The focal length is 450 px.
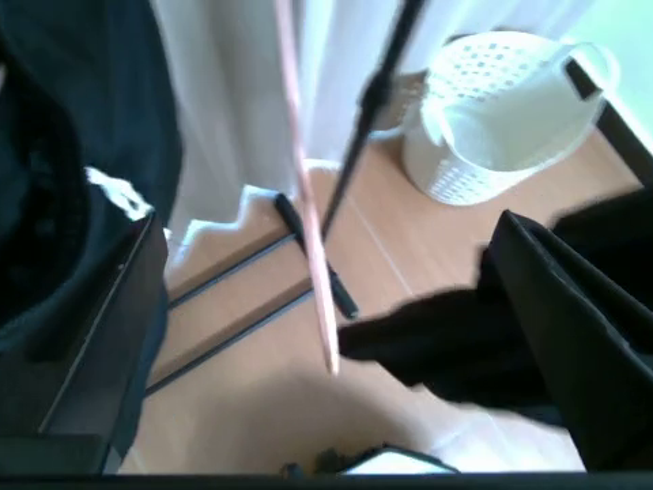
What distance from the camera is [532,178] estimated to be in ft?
4.59

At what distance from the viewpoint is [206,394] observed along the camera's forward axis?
1.12 metres

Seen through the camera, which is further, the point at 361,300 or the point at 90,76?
the point at 361,300

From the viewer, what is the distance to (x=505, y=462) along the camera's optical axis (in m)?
1.17

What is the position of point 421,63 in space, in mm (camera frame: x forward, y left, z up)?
(1044, -215, 421)

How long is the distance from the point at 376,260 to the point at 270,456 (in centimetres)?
58.5

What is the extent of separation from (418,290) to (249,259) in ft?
1.57

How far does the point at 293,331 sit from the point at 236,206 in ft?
1.20

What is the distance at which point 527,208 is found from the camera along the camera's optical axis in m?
1.37

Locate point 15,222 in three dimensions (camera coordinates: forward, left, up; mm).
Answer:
(265, 195, 14)

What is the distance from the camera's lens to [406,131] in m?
1.30

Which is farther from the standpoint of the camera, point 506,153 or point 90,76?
point 506,153

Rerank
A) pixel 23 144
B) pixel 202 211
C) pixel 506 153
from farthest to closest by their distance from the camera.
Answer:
pixel 506 153
pixel 202 211
pixel 23 144

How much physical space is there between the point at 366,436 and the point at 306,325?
319 mm

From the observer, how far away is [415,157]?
1223 mm

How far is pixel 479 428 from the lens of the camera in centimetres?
118.8

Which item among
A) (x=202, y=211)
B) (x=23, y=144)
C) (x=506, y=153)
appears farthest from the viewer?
(x=506, y=153)

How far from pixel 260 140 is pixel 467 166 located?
47.4 cm

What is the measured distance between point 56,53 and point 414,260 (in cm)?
111.9

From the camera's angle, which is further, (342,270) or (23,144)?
(342,270)

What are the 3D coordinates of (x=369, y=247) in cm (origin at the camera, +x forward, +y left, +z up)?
(128.0, -11.7, -0.5)

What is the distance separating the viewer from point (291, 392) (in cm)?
115.3

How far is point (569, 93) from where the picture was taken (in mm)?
1144
